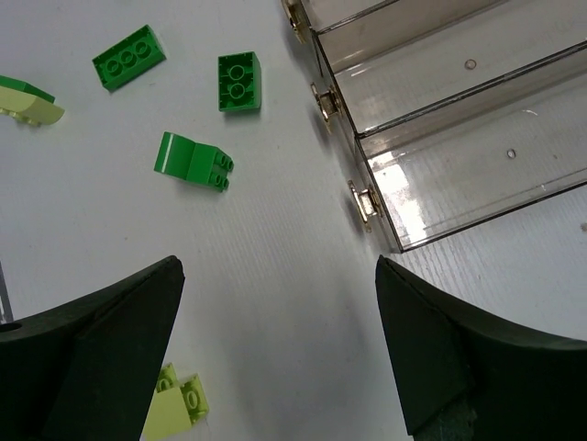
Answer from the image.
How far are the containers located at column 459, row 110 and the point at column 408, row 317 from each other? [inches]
roughly 7.6 in
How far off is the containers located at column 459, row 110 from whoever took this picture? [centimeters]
Approximately 24.8 cm.
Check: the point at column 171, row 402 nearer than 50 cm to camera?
Yes
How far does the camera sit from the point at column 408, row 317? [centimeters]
The camera is 10.8 cm from the point at column 408, row 317.
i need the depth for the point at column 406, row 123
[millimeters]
235 mm or so.
